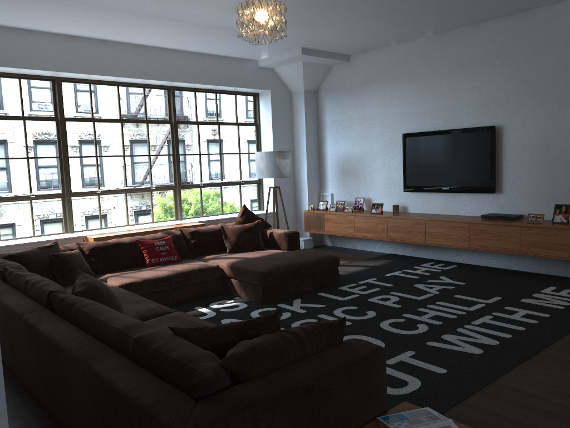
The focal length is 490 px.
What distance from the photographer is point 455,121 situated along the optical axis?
6354mm

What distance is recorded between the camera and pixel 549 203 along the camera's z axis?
5.60 metres

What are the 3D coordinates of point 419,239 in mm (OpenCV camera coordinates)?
(1743, 328, 6400)

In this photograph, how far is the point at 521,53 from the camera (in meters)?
5.67

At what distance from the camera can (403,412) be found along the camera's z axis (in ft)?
7.13

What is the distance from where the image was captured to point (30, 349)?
2810 millimetres

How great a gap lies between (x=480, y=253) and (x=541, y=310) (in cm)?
197

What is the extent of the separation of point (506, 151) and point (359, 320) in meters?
3.07

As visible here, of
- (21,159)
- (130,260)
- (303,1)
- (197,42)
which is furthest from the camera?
(197,42)

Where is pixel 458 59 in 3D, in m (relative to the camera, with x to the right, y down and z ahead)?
(2.20, -1.95, 6.24)

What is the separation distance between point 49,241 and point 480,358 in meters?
4.77

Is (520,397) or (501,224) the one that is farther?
(501,224)

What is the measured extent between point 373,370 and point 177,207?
18.1 feet

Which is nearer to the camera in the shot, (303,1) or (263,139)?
(303,1)

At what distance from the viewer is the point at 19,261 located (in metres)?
4.46

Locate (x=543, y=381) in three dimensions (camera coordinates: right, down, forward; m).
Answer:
(1.58, 1.02, 3.01)

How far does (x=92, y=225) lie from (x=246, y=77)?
10.3 ft

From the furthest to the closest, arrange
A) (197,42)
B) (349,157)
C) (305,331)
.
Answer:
(349,157)
(197,42)
(305,331)

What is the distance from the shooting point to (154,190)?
6976 millimetres

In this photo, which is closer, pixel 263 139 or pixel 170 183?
pixel 170 183

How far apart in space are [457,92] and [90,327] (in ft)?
17.6

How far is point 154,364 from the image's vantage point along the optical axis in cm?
204

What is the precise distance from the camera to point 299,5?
16.6ft
